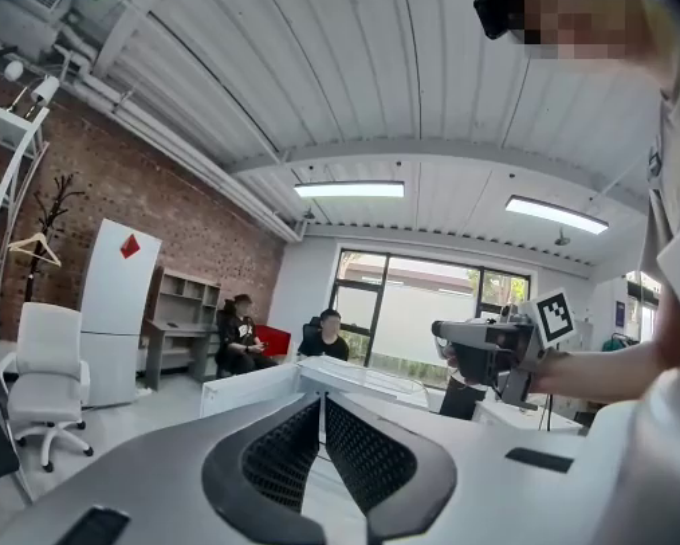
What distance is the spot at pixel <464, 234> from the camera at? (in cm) 311.6 centimeters.
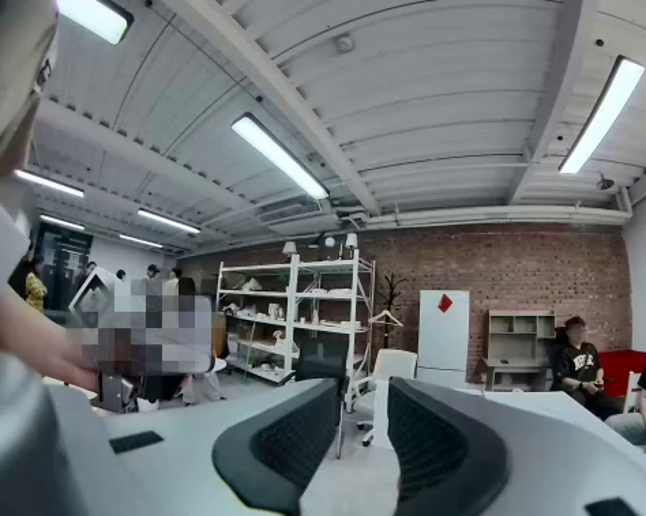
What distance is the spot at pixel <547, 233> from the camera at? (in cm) 181.0 centimeters.
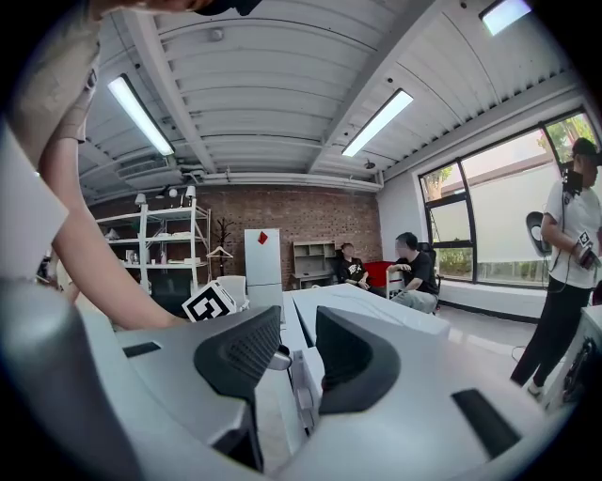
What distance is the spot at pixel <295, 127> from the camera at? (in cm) 177.3 centimeters.
